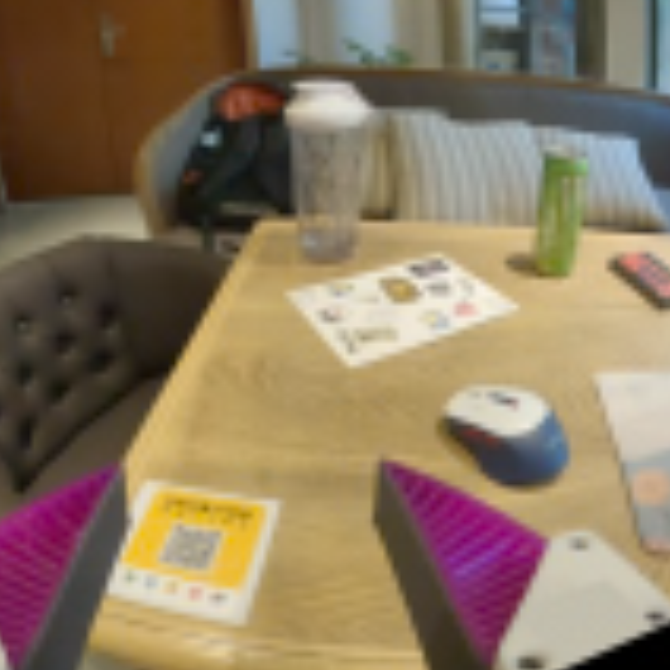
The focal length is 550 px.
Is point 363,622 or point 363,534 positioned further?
point 363,534

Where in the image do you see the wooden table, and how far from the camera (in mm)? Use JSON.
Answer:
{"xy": [382, 407], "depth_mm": 468}

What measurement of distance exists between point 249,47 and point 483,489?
9.797 feet

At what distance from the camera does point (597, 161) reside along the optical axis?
4.611 ft

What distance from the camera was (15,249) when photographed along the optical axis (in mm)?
2536

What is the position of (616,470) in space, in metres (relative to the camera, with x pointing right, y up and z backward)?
(0.229, -0.114, -0.391)

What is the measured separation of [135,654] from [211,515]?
0.118 meters

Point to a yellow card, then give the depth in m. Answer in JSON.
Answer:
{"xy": [192, 546], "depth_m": 0.342}

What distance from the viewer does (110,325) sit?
2.873 ft

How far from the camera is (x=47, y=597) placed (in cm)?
8.5

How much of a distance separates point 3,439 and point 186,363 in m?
0.359

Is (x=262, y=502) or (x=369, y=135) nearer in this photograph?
(x=262, y=502)

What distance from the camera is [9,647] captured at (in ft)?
0.223

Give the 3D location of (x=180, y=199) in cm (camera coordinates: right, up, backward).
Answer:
(-41.1, 36.2, -140.9)

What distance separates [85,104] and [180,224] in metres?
2.183

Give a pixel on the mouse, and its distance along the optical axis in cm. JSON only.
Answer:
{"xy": [508, 432], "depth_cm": 38.9}

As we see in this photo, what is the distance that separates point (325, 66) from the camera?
169.4 cm

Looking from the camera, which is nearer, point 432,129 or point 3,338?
point 3,338

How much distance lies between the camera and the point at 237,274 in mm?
670

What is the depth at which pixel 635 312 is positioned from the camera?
582mm
